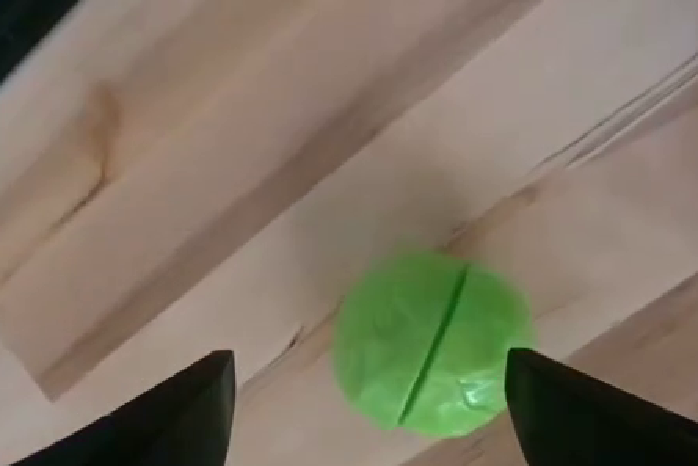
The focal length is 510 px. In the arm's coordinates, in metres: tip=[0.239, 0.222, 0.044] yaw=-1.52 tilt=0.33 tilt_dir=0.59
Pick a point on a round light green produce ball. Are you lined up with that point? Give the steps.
Round light green produce ball: pixel (433, 345)
Spot straight below the gripper: (381, 355)
Gap right in the image ≈ 0.012 m
Gap up in the image ≈ 0.003 m
Image right, in the arm's axes = (cos(yaw), sin(yaw)) = (cos(-1.52), sin(-1.52)) = (0.051, -0.999)
Image up, in the arm's axes = (-sin(yaw), cos(yaw)) = (0.999, 0.051)
Move = gap right × image right + gap up × image up = 0.012 × (0.051, -0.999) + 0.003 × (0.999, 0.051) = (0.004, -0.012) m
Goal = tip + move = (0.239, 0.222) + (0.004, -0.012) = (0.243, 0.210) m
Length of the move = √(0.004² + (-0.012)²) = 0.013 m
Lined up (within 0.02 m)? 0.013 < 0.02, so yes
